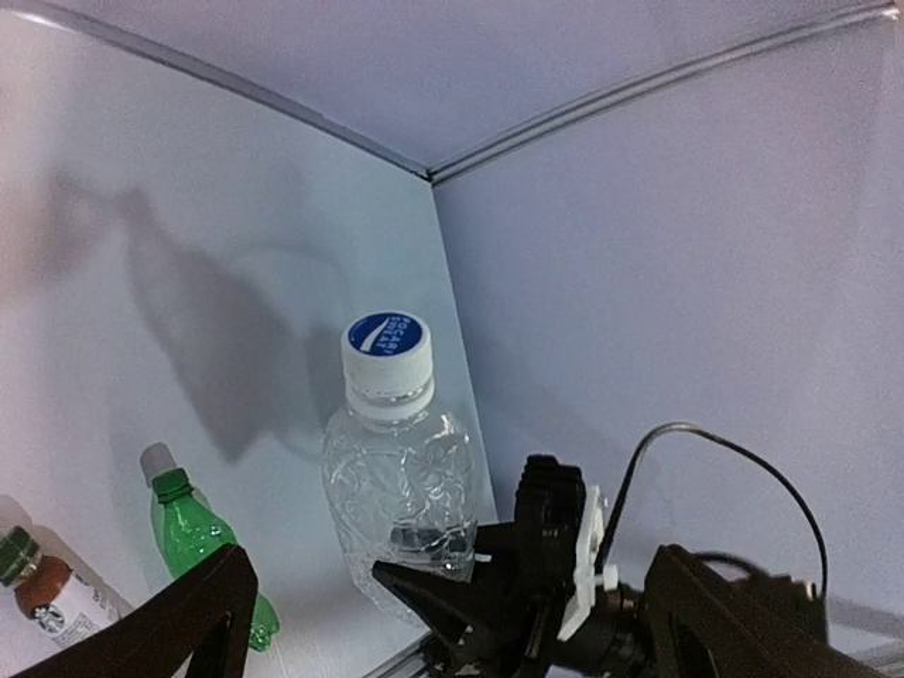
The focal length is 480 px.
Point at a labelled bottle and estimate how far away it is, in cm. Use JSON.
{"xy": [400, 483], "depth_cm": 17.7}
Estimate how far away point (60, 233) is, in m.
0.302
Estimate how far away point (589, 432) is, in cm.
73.4
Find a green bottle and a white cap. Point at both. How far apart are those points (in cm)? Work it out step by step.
Green bottle: pixel (189, 530), depth ≈ 30.8 cm
White cap: pixel (387, 346), depth ≈ 15.2 cm
Offset in the image plane ≈ 22.9 cm
Depth offset = 30.8 - 15.2 = 15.6 cm
Distance = sqrt(offset in the image plane^2 + depth offset^2) = sqrt(22.9^2 + 15.6^2) = 27.7 cm
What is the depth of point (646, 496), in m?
0.677
